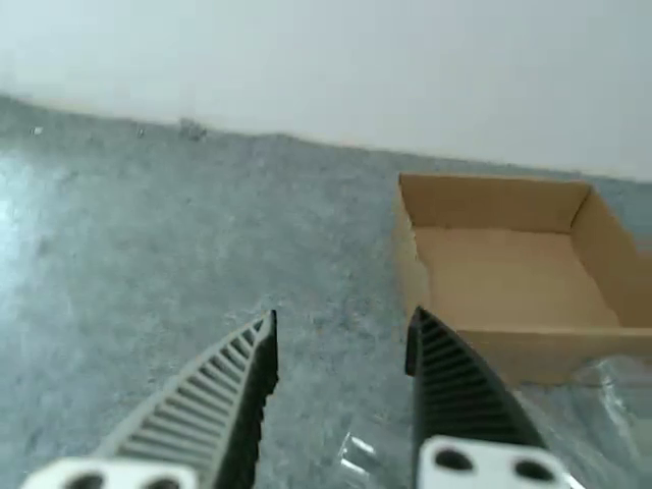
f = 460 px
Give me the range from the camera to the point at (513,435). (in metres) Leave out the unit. 0.082
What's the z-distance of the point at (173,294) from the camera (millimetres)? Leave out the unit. 401
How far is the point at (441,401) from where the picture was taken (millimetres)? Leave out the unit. 93
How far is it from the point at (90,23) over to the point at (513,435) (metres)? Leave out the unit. 0.650
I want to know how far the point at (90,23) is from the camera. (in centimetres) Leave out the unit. 55.8
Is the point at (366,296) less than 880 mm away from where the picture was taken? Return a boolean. true
